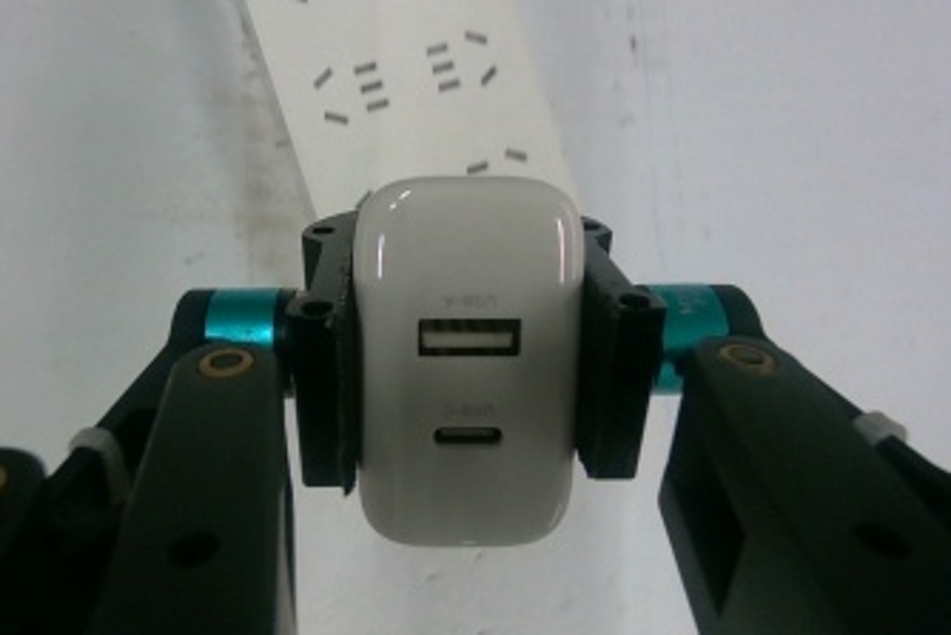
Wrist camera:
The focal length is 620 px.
Imagine the robot picked up the power strip and placed it at the white charger. Would it have moved the object closer to the camera or farther from the camera? closer
Quick check: is the white charger too wide for fingers that open to 0.64 in? Yes
Vertically in the image, from the white charger to the power strip: up or down? up
